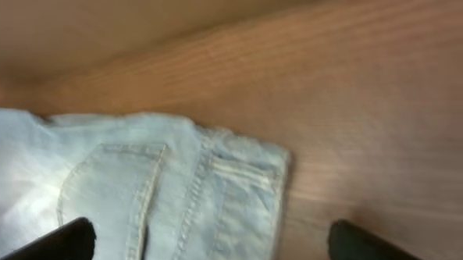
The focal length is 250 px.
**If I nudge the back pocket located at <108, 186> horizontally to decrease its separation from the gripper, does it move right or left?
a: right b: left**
a

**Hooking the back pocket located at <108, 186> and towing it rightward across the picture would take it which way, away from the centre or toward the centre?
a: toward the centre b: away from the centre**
a

